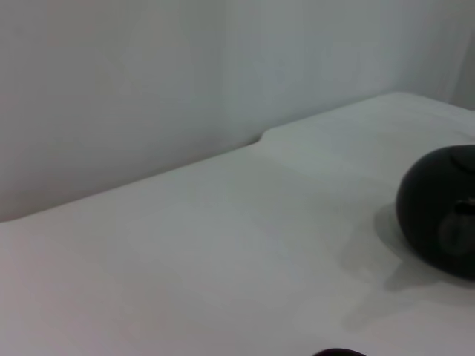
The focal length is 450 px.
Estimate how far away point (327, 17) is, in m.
0.622
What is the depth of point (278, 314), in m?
0.323
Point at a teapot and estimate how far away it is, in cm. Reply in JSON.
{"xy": [438, 211], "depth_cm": 35.2}
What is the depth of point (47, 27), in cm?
38.8
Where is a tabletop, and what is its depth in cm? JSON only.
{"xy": [186, 245], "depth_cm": 38.7}
